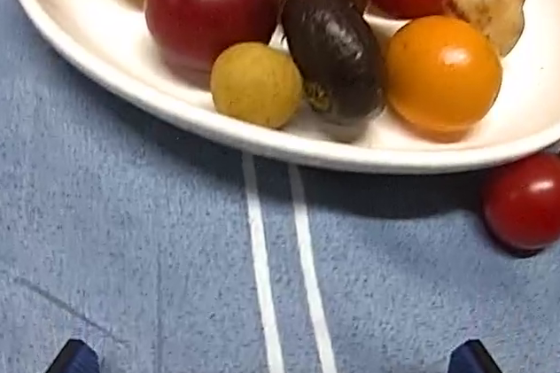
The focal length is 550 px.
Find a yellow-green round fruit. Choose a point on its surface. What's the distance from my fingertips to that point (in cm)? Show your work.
Where the fingertips would meet: at (269, 342), depth ~ 13.1 cm
Yellow-green round fruit: at (253, 80), depth ~ 14.2 cm
Ahead = object depth - fingertip depth = 14.2 - 13.1 = 1.1 cm
Right of the fingertips ~ -0.4 cm
Down from the fingertips ~ -6.7 cm
Distance = sqrt(ahead**2 + right**2 + down**2) = sqrt(1.1**2 + (-0.4)**2 + (-6.7)**2) = 6.8 cm
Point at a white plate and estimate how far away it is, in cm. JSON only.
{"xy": [554, 72], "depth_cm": 19.8}
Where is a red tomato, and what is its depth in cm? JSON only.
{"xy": [529, 196], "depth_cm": 15.1}
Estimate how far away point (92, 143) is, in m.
0.160
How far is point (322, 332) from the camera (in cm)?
14.1
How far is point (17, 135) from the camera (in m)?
0.157
